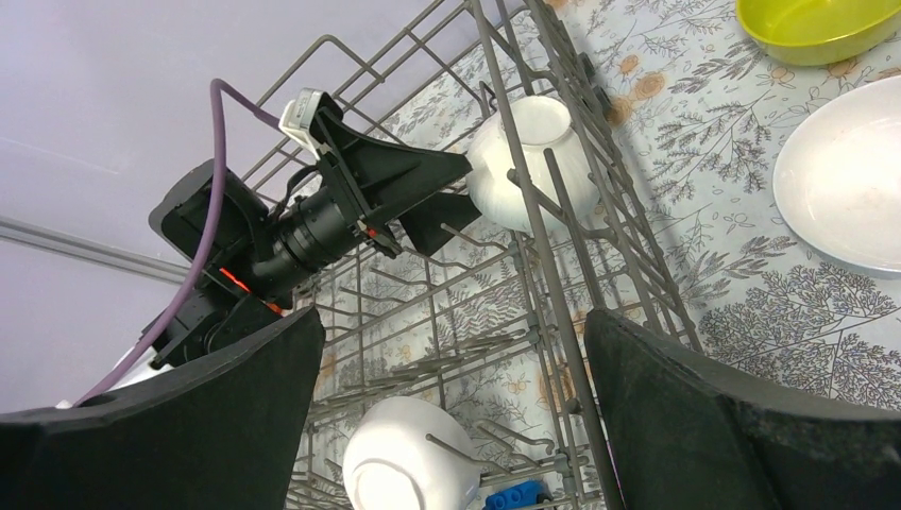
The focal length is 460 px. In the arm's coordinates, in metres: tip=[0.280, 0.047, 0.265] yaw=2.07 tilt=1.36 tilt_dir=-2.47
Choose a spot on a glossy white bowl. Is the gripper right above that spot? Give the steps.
Glossy white bowl: at (836, 174)
Where the gripper would land: (682, 400)
Gap right in the picture ≈ 0.128 m
Gap up in the picture ≈ 0.130 m
Picture right, in the arm's axes = (cos(yaw), sin(yaw)) = (cos(2.07), sin(2.07)) = (-0.479, 0.878)
Picture up, in the arm's axes = (-sin(yaw), cos(yaw)) = (-0.878, -0.479)
Move = gap right × picture right + gap up × picture up = 0.128 × (-0.479, 0.878) + 0.130 × (-0.878, -0.479) = (-0.175, 0.050) m
New position = tip + move = (0.280, 0.047) + (-0.175, 0.050) = (0.105, 0.097) m
Distance to move = √((-0.175)² + 0.050²) = 0.182 m
Lined up (within 0.02 m)? 0.182 ≥ 0.02, so no
